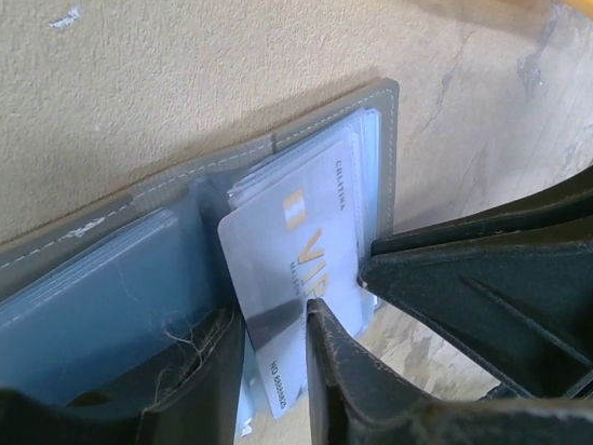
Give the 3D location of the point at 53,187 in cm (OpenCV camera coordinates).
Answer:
(-5.6, -0.8, 10.6)

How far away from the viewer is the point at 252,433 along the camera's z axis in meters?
0.185

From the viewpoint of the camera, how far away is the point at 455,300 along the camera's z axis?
0.166 m

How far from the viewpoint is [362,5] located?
0.499 ft

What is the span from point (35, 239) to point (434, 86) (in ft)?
0.521

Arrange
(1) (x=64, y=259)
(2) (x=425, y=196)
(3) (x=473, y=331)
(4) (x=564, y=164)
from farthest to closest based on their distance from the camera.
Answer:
(4) (x=564, y=164) → (2) (x=425, y=196) → (3) (x=473, y=331) → (1) (x=64, y=259)

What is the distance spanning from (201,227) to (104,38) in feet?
0.177

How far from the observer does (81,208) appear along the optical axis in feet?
0.367

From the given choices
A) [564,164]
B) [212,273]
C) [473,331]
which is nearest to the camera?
[212,273]

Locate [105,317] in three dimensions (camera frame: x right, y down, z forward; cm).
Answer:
(-4.9, 2.4, 11.8)

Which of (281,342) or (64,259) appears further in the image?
(281,342)

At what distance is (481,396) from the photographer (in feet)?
1.227

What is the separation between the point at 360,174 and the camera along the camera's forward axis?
6.55 inches

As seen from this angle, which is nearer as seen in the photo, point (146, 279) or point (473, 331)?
point (146, 279)

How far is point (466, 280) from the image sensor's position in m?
0.161

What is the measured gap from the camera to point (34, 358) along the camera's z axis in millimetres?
108

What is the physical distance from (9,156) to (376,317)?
16.8 centimetres

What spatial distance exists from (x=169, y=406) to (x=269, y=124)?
96 mm

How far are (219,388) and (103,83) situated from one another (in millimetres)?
72

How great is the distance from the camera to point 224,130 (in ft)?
0.433

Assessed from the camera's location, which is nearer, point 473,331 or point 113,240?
point 113,240

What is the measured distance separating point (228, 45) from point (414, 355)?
20.4cm

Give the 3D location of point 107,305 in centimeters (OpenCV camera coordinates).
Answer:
(-4.8, 2.1, 11.8)
